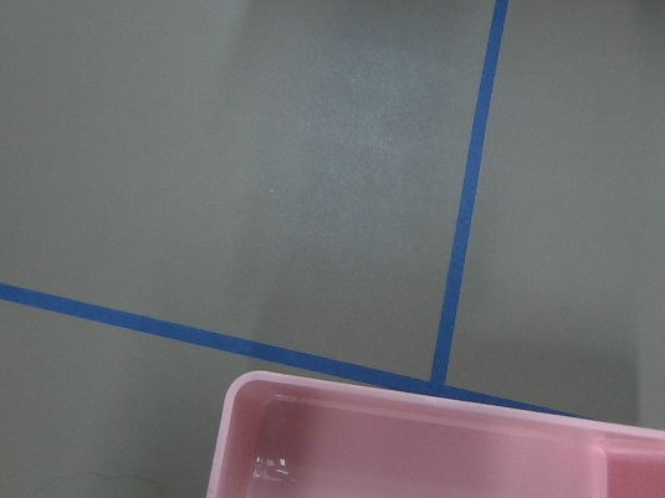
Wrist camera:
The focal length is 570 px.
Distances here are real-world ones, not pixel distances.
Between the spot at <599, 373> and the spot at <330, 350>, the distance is 18.0 cm.
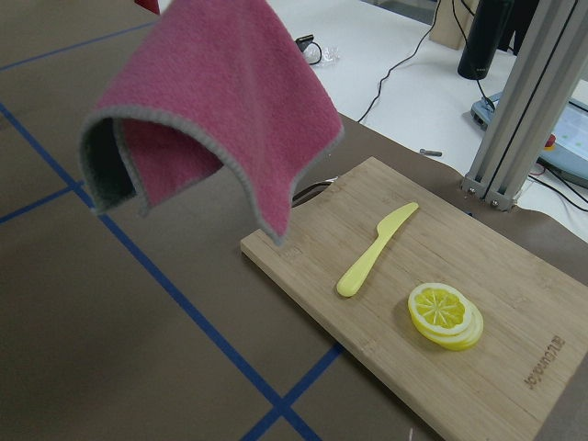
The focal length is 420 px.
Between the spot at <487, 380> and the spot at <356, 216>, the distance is 22.4 cm.
